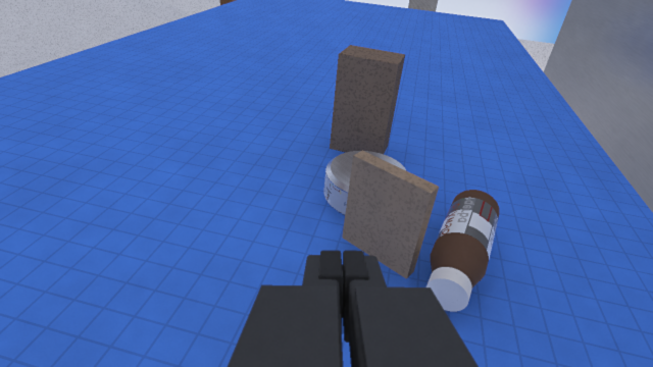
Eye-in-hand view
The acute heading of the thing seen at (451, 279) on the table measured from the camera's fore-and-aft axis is 24°.
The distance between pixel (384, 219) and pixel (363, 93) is 18.3 cm.
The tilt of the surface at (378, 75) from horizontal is 90°.
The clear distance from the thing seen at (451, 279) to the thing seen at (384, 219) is 0.9 cm.
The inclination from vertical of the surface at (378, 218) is 0°.
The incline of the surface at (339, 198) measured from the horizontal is 90°.
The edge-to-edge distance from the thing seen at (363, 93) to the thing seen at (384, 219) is 14.2 cm.
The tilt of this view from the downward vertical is 56°.
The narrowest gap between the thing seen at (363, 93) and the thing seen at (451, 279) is 11.9 cm.
